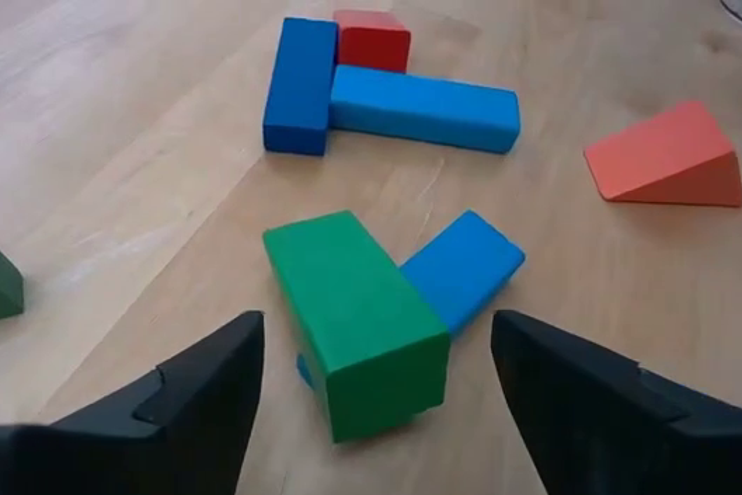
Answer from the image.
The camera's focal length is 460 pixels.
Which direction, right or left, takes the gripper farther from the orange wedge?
left
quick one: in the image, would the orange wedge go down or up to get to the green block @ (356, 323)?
down
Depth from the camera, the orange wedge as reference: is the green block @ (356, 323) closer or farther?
closer
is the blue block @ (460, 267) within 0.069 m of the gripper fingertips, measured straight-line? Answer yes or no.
yes
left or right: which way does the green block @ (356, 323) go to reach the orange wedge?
right
